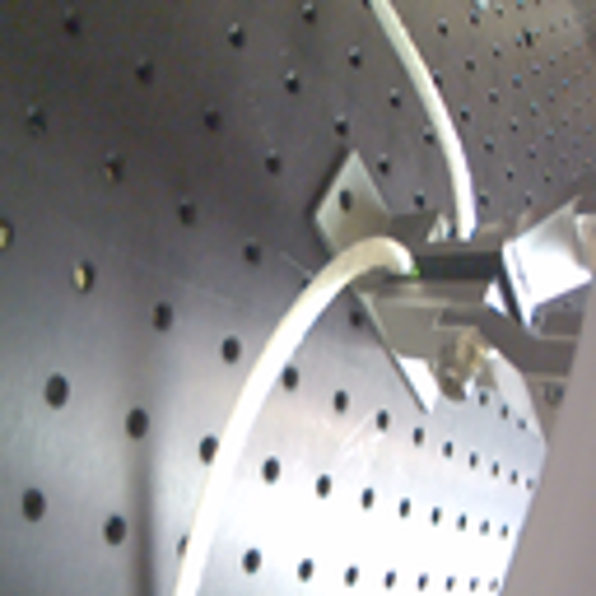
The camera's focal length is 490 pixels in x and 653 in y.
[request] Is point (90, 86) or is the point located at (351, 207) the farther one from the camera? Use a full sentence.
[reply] Comparing point (90, 86) with the point located at (351, 207), the object at greater depth is the point located at (351, 207).
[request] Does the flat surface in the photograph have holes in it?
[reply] Yes, the surface has many holes in it.
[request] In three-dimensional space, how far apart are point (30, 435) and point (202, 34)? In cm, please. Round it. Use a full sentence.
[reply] The actual distance between point (30, 435) and point (202, 34) is close to 11 cm.
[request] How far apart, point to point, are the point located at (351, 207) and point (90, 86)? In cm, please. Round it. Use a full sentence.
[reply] The Euclidean distance from the point located at (351, 207) to point (90, 86) measures 10 cm.
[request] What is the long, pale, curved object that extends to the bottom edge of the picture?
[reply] A white cable
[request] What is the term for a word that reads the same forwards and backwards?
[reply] Such a word is called a palindrome.
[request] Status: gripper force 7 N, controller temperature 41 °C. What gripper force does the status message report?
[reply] 7 N
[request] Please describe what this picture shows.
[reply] The picture shows a metal assembly with pale cables on a grey metal surface covered in rows of round holes.
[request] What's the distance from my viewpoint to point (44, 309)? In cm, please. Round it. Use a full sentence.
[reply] In camera coordinates, point (44, 309) has a depth of 12 cm.
